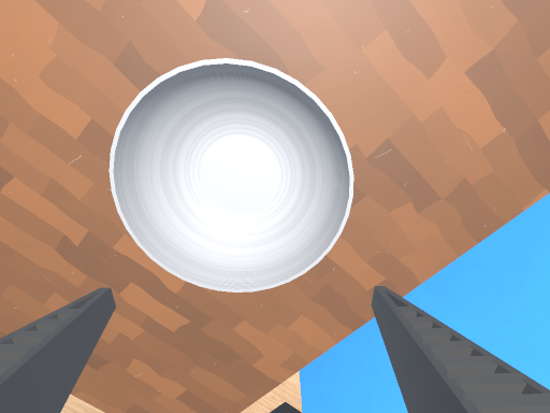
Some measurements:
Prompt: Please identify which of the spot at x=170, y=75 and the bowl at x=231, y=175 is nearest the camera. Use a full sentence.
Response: Of the spot at x=170, y=75 and the bowl at x=231, y=175, nearest the camera position is the spot at x=170, y=75.

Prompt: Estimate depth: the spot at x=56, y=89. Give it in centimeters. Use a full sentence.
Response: The spot at x=56, y=89 has a depth from the camera of 23.4 centimeters.

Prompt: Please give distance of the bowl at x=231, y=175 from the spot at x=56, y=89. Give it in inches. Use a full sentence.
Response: Going straight from the bowl at x=231, y=175 to the spot at x=56, y=89 covers 6.3 inches.

